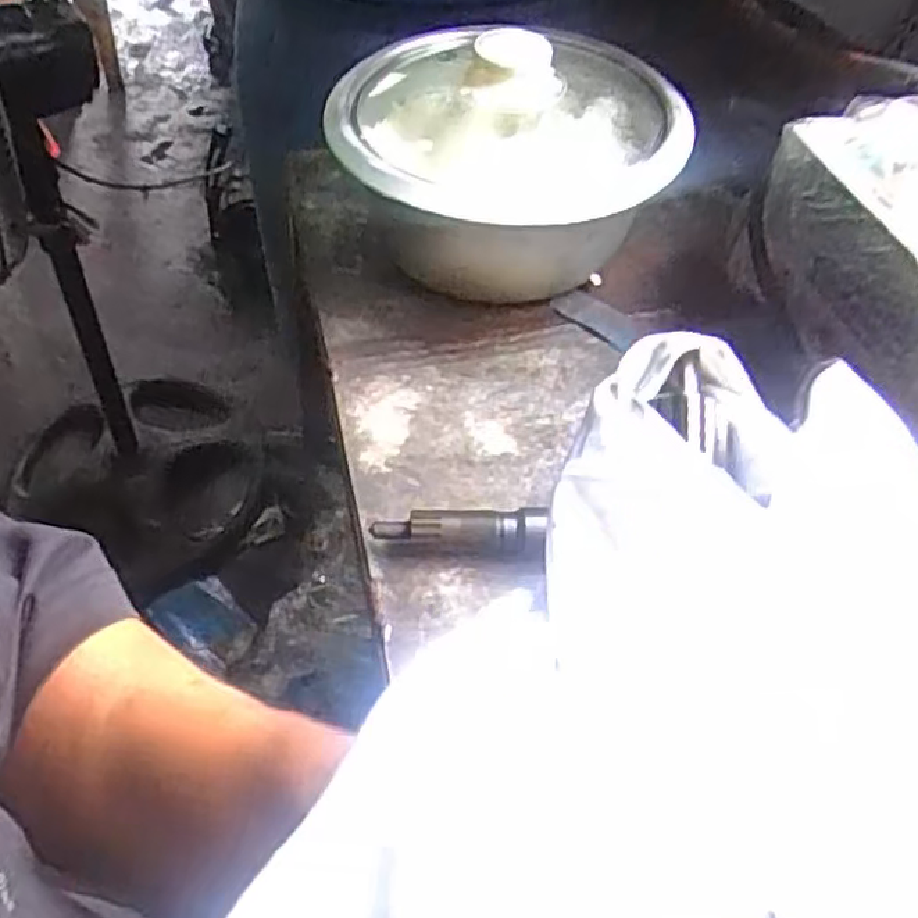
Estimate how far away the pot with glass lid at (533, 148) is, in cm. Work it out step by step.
Endpoints: (322, 136), (696, 136)
Real span: about 24.1 cm
Span in pixels = 696 - 322 = 374 px
Focal length: about 870 px
Depth = focal length * real span / span in pixels = 870 * 24.1 / 374 = 56.1 cm
